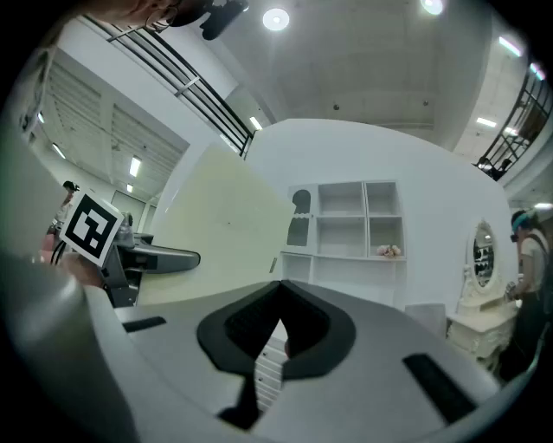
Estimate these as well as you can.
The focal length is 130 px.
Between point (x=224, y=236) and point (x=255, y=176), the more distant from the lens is point (x=255, y=176).
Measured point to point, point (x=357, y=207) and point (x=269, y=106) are 426.3 centimetres apart.
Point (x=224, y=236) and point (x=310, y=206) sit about 98.2 centimetres from each other.
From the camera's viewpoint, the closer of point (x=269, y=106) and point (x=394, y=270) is point (x=394, y=270).
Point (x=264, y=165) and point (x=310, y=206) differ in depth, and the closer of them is point (x=310, y=206).
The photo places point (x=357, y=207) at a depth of 111.7 centimetres.
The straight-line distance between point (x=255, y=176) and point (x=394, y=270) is 126.1 centimetres.
